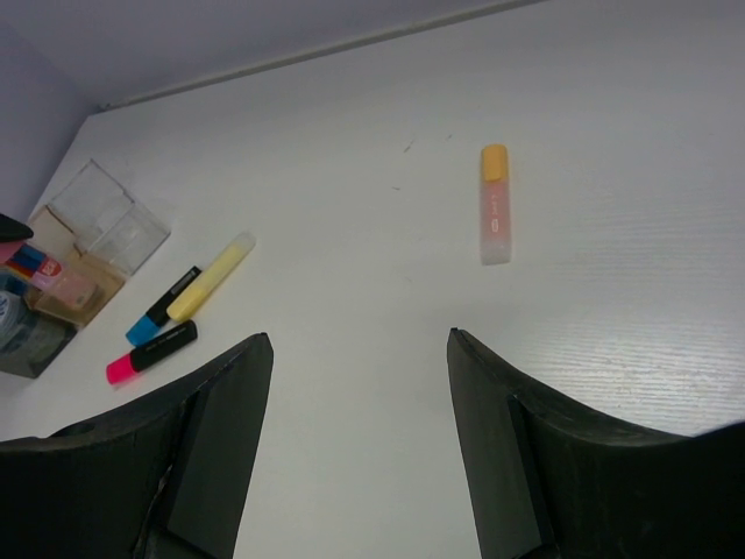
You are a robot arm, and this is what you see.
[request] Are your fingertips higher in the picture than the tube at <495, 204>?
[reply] No
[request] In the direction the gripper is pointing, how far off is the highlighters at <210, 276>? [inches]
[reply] 9.3 in
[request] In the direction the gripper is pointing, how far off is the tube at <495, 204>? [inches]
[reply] 8.7 in
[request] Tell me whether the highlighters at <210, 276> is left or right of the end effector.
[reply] Left
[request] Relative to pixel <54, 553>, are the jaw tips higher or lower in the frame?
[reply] Higher
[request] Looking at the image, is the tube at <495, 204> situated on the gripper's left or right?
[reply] Right
